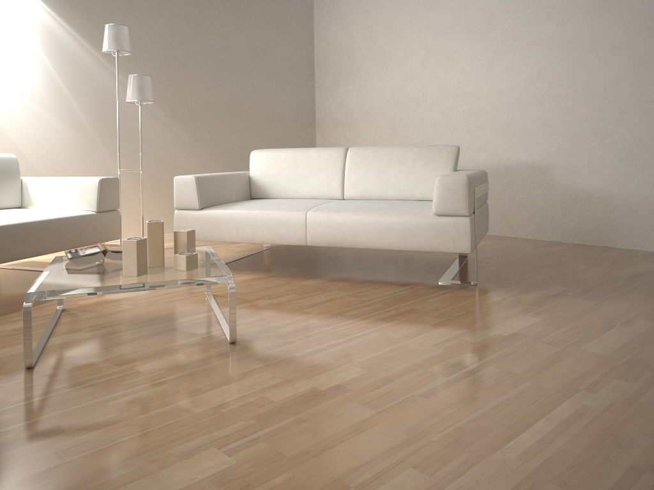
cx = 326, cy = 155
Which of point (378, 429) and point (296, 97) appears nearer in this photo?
point (378, 429)

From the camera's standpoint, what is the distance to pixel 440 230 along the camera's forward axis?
9.22 ft

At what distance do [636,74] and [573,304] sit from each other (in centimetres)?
205

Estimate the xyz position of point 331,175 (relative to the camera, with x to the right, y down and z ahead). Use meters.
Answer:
(0.03, 0.13, 3.69)

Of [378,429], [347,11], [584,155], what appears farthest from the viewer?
[347,11]

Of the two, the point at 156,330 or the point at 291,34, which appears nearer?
the point at 156,330

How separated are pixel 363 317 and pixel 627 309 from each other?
115cm

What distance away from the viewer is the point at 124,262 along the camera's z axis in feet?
6.87

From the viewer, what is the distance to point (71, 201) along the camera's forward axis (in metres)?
3.37

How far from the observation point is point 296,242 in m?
3.11

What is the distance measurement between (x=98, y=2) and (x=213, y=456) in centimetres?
411

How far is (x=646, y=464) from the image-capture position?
1.23 m

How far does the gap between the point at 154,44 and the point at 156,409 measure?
12.7 feet

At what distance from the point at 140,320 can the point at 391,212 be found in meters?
1.32

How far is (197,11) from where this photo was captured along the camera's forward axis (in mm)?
5170

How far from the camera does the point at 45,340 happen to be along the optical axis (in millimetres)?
2113

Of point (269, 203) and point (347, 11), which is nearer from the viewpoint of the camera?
point (269, 203)

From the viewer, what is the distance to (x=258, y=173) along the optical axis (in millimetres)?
3893

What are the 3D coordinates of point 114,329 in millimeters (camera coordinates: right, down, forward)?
(-859, 704, 2263)

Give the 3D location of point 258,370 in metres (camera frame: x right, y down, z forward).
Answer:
(-0.22, 0.69, 1.81)

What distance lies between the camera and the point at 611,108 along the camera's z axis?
3941mm

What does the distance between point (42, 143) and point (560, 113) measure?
154 inches

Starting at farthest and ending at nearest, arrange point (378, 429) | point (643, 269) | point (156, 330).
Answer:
1. point (643, 269)
2. point (156, 330)
3. point (378, 429)
